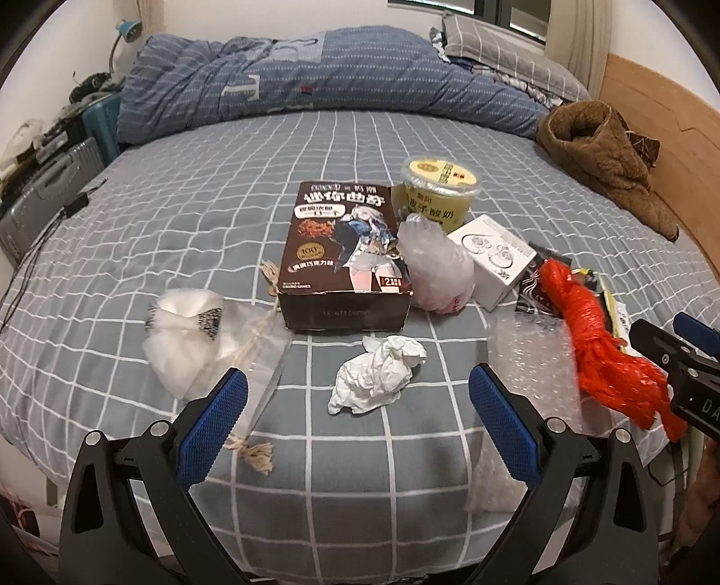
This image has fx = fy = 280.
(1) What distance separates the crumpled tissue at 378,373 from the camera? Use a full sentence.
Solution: The crumpled tissue at 378,373 appears at a camera distance of 14.9 cm.
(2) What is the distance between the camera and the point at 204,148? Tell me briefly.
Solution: The point at 204,148 sits 52.1 cm from the camera.
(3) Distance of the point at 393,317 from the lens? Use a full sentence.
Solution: In camera coordinates, the point at 393,317 has a depth of 19.7 cm.
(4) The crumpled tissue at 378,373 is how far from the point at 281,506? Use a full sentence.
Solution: The crumpled tissue at 378,373 lies at a distance from the point at 281,506 of about 10.3 cm.
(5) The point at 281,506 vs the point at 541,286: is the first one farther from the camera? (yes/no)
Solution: No.
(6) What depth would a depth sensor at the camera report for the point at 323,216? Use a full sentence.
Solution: The camera sees the point at 323,216 at a depth of 22.5 cm.
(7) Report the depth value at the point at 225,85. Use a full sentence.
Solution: The range from the camera to the point at 225,85 is 59.2 cm.
